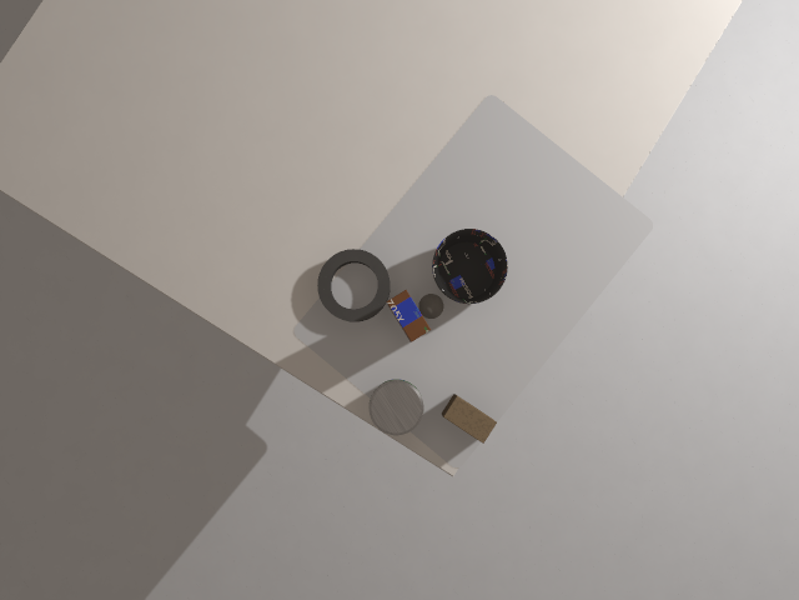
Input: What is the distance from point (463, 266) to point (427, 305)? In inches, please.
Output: 3.8 inches
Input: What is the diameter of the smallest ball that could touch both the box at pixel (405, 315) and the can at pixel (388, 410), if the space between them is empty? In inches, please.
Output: 2.4 inches
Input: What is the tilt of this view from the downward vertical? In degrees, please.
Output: 4 deg
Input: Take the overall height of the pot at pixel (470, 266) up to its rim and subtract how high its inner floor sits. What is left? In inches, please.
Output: 2.1 inches
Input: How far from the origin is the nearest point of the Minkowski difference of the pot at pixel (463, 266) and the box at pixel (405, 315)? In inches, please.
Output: 1.9 inches
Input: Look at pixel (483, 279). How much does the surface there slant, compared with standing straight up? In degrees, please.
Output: 89 deg
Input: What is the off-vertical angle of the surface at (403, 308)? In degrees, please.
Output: 90 deg
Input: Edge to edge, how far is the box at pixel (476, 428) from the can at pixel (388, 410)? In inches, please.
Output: 1.2 inches
